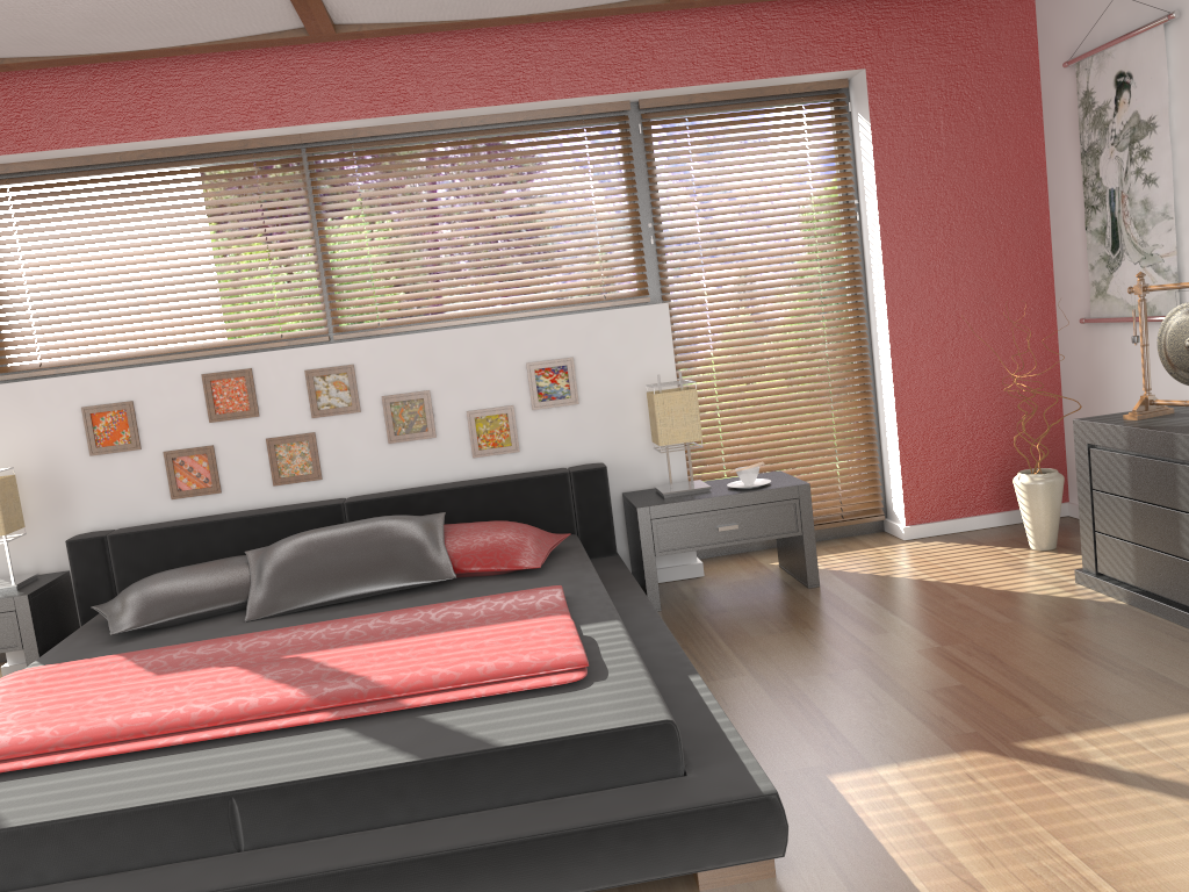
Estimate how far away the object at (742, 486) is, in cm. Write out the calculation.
Edges: (726, 486), (771, 482)
Physical size: about 18.5 cm
Size in the image = sqrt((771 - 726)^2 + (486 - 482)^2) = 45 px
Focal length: about 1030 px
Distance = focal length * physical size / size in the image = 1030 * 18.5 / 45 = 423.4 cm
